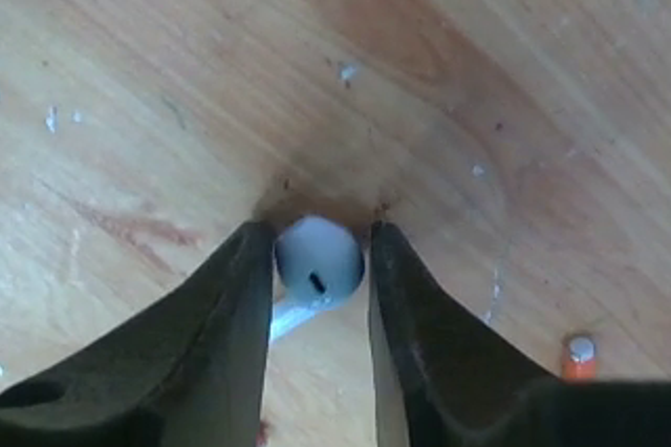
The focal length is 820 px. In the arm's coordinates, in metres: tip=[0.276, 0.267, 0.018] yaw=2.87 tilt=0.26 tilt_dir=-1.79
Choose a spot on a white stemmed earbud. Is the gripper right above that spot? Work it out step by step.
White stemmed earbud: at (321, 263)
Going straight down, the gripper lands at: (319, 244)
Offset right in the image ≈ 0.001 m
Offset up in the image ≈ -0.002 m
Image right, in the arm's axes = (cos(yaw), sin(yaw)) = (cos(2.87), sin(2.87)) = (-0.963, 0.268)
Image up, in the arm's axes = (-sin(yaw), cos(yaw)) = (-0.268, -0.963)
Move = offset right × image right + offset up × image up = 0.001 × (-0.963, 0.268) + (-0.002) × (-0.268, -0.963) = (0.000, 0.002) m
New position = tip + move = (0.276, 0.267) + (0.000, 0.002) = (0.276, 0.269) m
Distance to move = √(0.000² + 0.002²) = 0.002 m
Lined up (within 0.02 m)? 0.002 < 0.02, so yes
